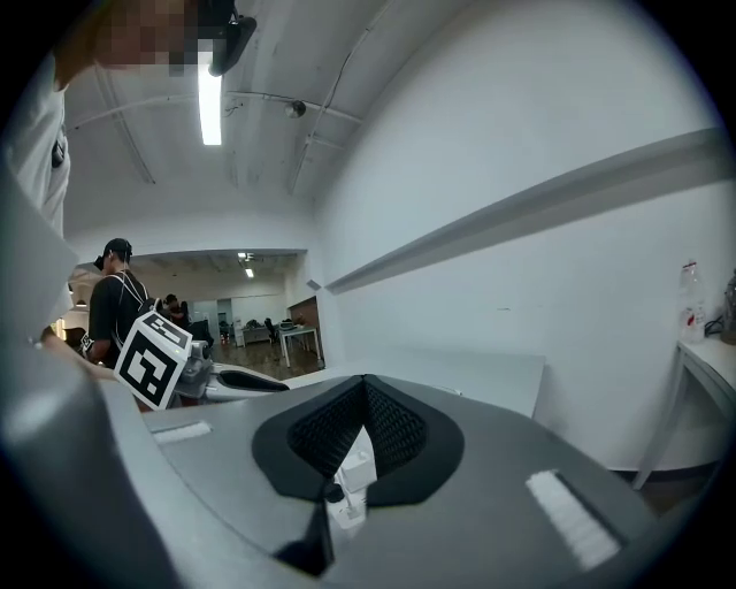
viewer distance to the surface at (231, 204): 212 centimetres
range to the surface at (311, 312): 410 centimetres
range to the surface at (282, 201): 256 centimetres
